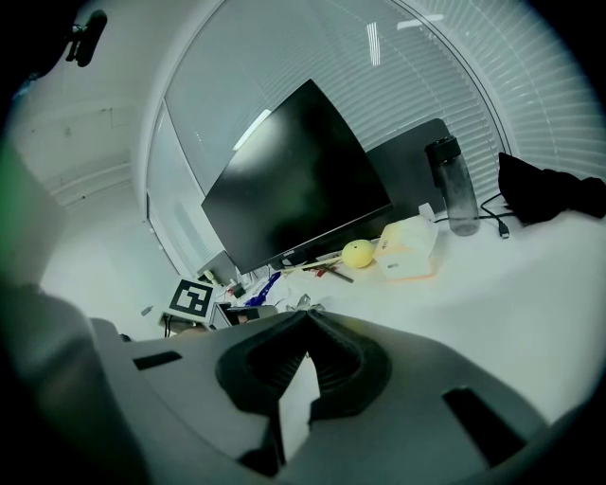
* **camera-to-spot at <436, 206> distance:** 304 millimeters
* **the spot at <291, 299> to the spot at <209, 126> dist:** 885 millimeters
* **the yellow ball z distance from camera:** 332 millimeters
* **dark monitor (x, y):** <294, 180>
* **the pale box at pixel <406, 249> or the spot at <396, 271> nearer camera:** The pale box at pixel <406, 249>
